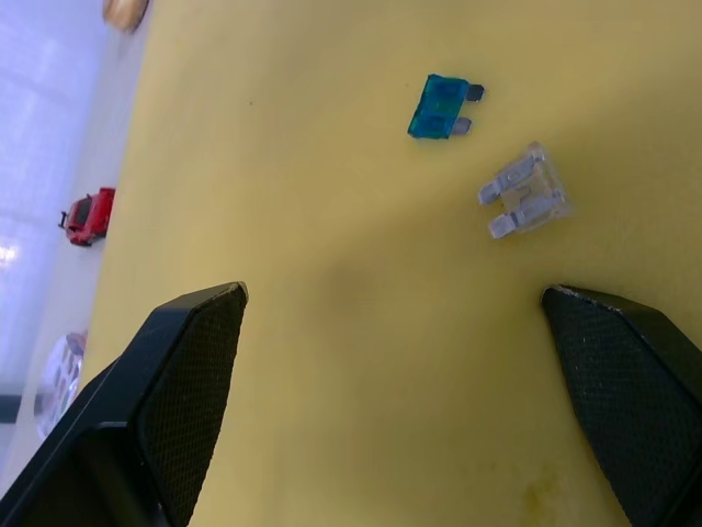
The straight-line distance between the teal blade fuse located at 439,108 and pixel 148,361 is 9 centimetres.
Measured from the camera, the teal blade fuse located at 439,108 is 11 centimetres away.
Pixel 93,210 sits 38 centimetres from the camera.
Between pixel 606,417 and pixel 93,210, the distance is 42 centimetres.
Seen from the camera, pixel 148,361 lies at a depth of 6 centimetres.
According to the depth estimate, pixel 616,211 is 9 centimetres from the camera.
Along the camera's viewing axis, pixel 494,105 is 11 centimetres out.
